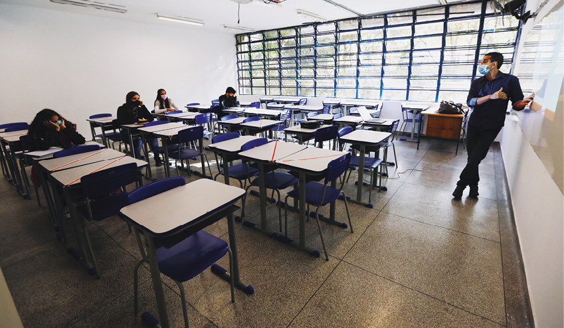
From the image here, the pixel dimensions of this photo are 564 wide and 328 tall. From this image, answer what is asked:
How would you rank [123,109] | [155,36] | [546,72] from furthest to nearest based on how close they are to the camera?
[155,36] > [123,109] > [546,72]

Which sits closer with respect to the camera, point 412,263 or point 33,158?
point 412,263

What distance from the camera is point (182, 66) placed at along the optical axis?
949cm

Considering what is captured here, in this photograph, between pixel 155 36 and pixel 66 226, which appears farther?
pixel 155 36

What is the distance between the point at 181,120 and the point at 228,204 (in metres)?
4.76

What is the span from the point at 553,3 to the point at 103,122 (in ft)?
22.1

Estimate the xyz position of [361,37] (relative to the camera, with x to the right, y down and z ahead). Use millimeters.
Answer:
(2377, -3774, 8070)

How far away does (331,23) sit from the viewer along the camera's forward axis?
8.52 metres

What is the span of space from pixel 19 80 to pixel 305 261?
319 inches

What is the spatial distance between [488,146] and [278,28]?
839 centimetres

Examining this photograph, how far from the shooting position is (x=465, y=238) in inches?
104

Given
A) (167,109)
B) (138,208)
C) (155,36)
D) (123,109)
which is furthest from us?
(155,36)

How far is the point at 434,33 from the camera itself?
699 centimetres

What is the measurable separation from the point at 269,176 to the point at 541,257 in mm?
2269

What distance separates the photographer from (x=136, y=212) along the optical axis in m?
1.61

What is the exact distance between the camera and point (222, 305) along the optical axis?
1.92m

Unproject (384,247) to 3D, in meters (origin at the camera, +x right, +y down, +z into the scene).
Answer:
(0.96, 0.78, 2.53)

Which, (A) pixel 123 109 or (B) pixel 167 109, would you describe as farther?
(B) pixel 167 109

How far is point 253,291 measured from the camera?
202cm

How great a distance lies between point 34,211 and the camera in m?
3.42

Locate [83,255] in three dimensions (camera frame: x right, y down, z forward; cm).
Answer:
(-170, 78, 231)

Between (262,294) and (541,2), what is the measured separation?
495 cm

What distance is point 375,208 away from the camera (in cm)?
330
